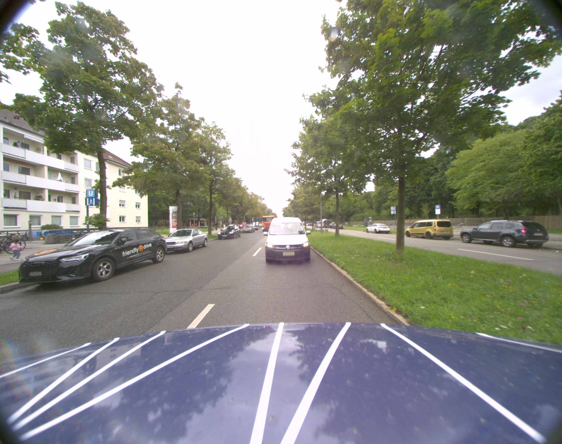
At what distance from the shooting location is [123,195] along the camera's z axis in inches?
1458

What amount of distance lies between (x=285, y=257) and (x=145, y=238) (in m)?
5.70

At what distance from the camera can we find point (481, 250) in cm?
1180

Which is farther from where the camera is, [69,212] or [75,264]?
[69,212]

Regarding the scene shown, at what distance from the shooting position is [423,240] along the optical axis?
1880 centimetres

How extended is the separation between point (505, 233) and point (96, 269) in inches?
799

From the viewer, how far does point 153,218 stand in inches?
2192

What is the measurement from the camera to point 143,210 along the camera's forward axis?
42.5m

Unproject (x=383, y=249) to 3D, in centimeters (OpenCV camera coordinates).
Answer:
(519, 130, 1015)

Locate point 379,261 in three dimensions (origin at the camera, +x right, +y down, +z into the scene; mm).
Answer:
(3399, 1311, 6879)

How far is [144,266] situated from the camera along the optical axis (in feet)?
28.4

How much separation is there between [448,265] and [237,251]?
980cm

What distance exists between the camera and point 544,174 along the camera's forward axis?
13.2 meters

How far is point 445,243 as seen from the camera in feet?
52.0

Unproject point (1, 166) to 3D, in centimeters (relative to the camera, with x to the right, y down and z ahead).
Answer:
(-2944, -609, 2072)

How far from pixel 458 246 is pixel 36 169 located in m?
45.2

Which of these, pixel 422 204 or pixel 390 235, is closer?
pixel 390 235

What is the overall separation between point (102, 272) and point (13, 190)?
30.9 meters

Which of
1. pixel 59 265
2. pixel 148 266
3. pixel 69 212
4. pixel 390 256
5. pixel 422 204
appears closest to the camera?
pixel 59 265

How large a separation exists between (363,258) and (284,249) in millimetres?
3089

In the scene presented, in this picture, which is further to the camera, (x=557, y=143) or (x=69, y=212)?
(x=69, y=212)

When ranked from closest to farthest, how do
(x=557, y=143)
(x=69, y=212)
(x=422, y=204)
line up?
1. (x=557, y=143)
2. (x=69, y=212)
3. (x=422, y=204)

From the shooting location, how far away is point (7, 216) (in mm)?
21503
